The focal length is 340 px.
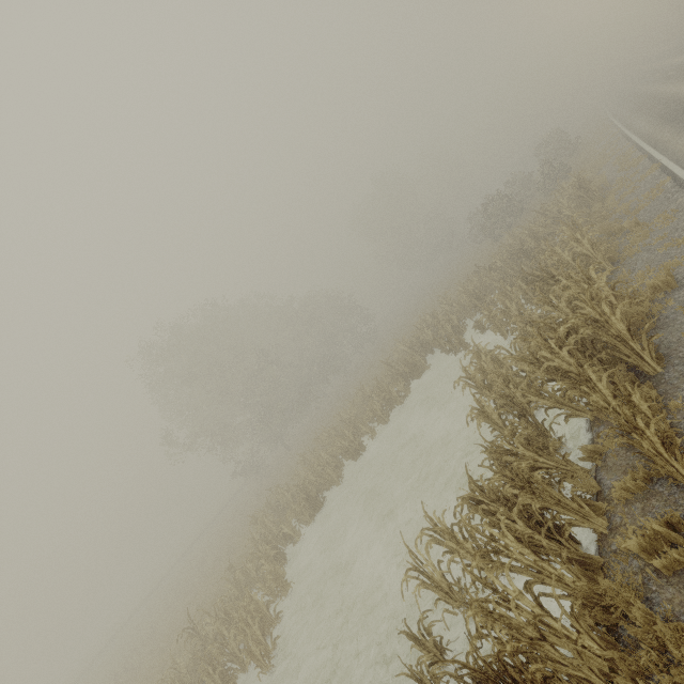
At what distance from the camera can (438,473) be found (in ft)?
36.4

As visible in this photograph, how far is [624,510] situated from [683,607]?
135 centimetres

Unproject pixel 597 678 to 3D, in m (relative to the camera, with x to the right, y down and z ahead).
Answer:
(2.77, 3.64, 3.70)

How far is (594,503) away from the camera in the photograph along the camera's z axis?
5195 mm

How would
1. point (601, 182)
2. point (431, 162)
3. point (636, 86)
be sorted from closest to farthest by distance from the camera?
point (601, 182)
point (636, 86)
point (431, 162)

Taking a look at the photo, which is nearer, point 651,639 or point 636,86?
point 651,639

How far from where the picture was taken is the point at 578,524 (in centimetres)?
484

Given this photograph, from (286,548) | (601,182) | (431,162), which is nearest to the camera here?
(286,548)

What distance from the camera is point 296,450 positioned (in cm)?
3139

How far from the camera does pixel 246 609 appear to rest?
10.5 metres

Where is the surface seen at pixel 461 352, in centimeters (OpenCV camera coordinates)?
(596, 51, 1709)

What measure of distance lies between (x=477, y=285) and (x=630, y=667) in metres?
17.8

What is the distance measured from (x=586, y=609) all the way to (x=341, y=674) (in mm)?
6676

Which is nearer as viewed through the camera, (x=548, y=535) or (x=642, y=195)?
(x=548, y=535)

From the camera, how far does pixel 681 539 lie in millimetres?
3924

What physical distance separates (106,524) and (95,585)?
11.4 metres

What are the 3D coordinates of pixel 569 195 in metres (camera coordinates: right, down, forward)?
(11.82, -7.65, 17.80)

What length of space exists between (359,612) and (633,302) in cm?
1014

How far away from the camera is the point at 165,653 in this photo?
16.1m

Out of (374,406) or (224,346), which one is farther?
(224,346)
